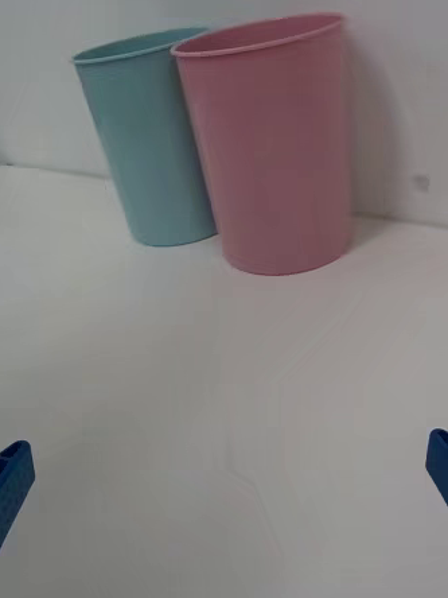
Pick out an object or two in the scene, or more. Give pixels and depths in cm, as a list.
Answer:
- pink bin (271, 143): 47.8 cm
- light blue bin (151, 138): 57.7 cm

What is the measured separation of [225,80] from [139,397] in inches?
10.95

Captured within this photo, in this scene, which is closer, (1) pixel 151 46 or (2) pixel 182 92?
(2) pixel 182 92

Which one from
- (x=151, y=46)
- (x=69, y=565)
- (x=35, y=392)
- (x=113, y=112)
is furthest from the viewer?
(x=151, y=46)

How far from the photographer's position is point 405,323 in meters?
0.448

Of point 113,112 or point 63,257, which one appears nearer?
point 113,112

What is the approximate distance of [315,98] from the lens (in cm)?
46.4

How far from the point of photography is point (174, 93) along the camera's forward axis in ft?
1.812

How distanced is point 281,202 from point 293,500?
0.931 ft

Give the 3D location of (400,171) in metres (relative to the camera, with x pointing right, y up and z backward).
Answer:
(0.191, 0.138, -0.572)

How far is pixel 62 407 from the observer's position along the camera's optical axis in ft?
1.448

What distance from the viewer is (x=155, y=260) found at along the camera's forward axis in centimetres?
62.8

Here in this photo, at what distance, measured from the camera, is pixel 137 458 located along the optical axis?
38.1 centimetres

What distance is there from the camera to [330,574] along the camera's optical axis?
11.25 inches

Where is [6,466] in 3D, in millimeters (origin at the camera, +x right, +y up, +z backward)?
(-52, -40, -126)

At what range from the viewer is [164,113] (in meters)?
0.562

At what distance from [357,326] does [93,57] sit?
45.5cm

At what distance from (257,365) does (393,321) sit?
0.124 m
